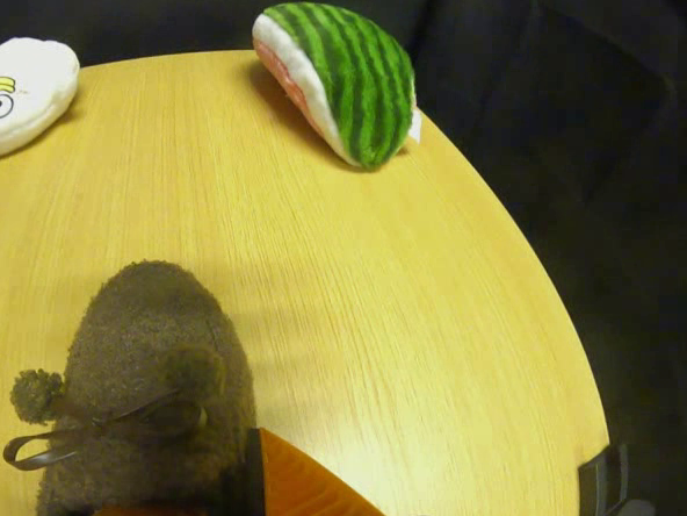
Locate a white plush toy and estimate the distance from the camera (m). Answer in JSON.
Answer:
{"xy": [17, 97], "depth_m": 0.253}

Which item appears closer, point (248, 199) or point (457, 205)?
point (248, 199)

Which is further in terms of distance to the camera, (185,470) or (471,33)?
(471,33)

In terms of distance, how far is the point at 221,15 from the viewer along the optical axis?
0.572m

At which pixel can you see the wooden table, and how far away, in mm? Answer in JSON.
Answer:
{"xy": [417, 315], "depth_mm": 276}

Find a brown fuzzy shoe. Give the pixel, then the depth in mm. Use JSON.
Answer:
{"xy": [150, 372], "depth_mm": 115}

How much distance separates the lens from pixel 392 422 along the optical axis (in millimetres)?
220

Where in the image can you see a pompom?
(34, 394)

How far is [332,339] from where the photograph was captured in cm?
24.7

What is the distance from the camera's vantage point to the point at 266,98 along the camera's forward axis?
1.430 ft

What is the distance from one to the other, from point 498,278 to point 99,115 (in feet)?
1.540

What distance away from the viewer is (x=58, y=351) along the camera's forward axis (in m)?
0.186

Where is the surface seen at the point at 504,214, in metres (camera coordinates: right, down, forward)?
(0.173, -0.053, 0.378)

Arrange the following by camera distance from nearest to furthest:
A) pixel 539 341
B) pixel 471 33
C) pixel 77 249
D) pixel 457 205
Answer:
pixel 77 249, pixel 539 341, pixel 457 205, pixel 471 33

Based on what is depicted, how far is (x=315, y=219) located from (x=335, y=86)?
0.466ft

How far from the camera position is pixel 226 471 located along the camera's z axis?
9.8cm

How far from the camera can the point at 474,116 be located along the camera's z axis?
0.824 meters

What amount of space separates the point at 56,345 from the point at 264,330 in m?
0.141

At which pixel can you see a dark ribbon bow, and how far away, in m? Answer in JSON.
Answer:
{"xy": [93, 431], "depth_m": 0.091}

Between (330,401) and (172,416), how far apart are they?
13.3cm

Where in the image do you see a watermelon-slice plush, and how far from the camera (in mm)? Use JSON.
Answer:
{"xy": [354, 83], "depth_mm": 316}

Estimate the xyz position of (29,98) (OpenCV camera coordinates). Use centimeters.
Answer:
(-30.9, -20.8, 26.5)

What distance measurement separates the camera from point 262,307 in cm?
25.0
